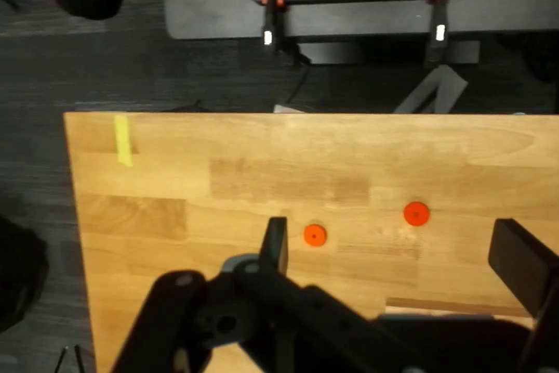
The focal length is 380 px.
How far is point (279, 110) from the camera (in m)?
1.021
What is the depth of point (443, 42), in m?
0.477
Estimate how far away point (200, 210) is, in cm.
66.2
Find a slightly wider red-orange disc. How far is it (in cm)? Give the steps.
Location: (416, 214)
Endpoints: (403, 214), (429, 214)
Size in pixels = 429 - 403 = 26 px
True size ≈ 3.9 cm
Distance = focal length · true size / size in pixels = 380 · 3.9 / 26 = 57.0 cm
